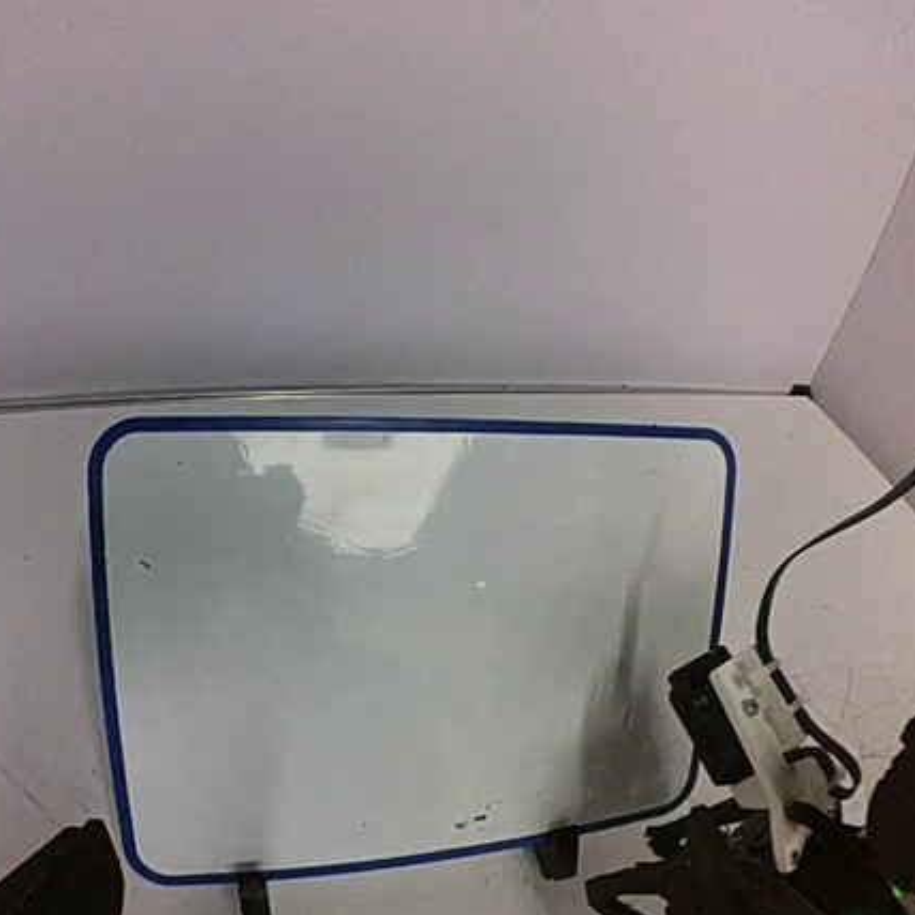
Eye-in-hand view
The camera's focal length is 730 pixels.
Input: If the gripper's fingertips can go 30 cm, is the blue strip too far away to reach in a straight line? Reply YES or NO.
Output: NO.
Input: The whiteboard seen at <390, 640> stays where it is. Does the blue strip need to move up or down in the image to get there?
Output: Down.
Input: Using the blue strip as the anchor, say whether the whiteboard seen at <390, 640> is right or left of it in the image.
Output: Right.
